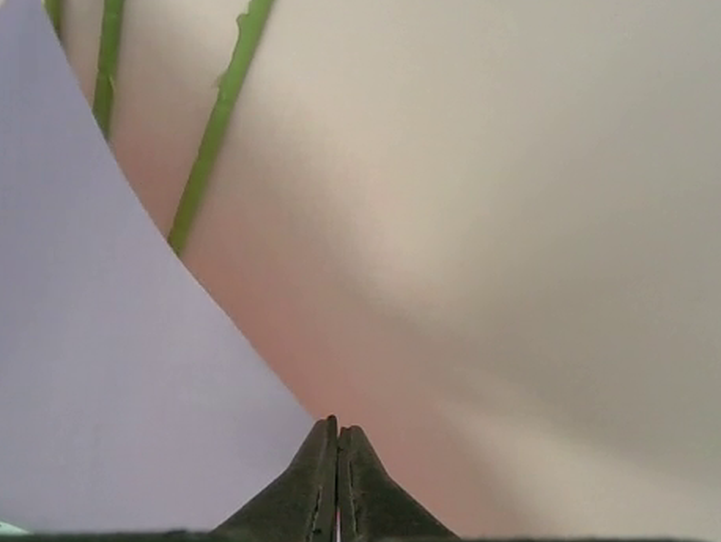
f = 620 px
Input: What is the forward (approach-axis) distance from the jaw tips to the green stalk at (254, 21) (millimeters)? Return JSON.
Output: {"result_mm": 107}
Input: The paper at (44, 375) right of the gripper? Return JSON.
Output: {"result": false}
Input: From the wrist camera, does the green stalk at (254, 21) show up left or right of the gripper? Return JSON.
Output: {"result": "left"}
Input: how far is the paper at (44, 375) in front of gripper along the direction its pointing
Measure in millimeters. Return JSON.
Output: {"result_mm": 47}
